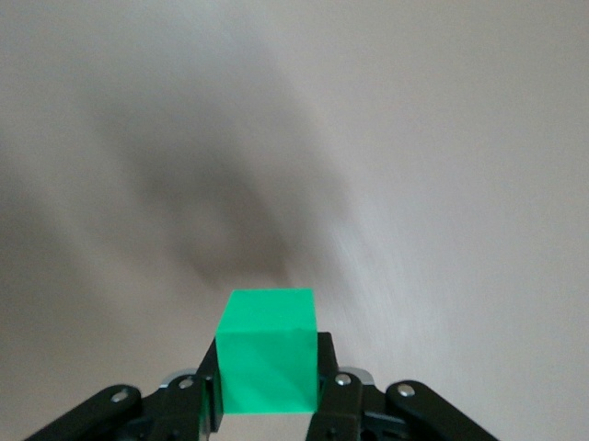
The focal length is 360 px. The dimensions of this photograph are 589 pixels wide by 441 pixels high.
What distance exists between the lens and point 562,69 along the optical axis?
21.2cm

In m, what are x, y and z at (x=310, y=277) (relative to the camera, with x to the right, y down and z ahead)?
(0.009, 0.034, 0.222)

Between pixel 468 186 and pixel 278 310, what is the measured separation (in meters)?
0.147

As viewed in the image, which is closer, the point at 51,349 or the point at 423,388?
the point at 423,388

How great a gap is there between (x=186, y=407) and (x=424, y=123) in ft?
0.637

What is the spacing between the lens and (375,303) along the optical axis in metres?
0.222

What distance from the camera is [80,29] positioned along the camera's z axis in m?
0.215

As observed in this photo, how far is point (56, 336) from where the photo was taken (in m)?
0.227

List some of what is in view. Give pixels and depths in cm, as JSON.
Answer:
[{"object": "green cube", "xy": [267, 352], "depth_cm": 12.7}]

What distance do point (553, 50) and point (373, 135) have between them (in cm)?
11.8

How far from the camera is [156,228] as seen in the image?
222 millimetres

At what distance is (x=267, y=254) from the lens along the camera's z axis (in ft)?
0.727

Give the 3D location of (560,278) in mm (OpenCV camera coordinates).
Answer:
(164, 35, 219)

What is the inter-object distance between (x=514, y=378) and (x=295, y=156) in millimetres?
197

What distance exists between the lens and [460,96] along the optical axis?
214 millimetres

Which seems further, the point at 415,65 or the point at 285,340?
the point at 415,65

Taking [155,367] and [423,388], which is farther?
[155,367]

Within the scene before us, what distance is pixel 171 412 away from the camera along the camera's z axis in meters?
0.097
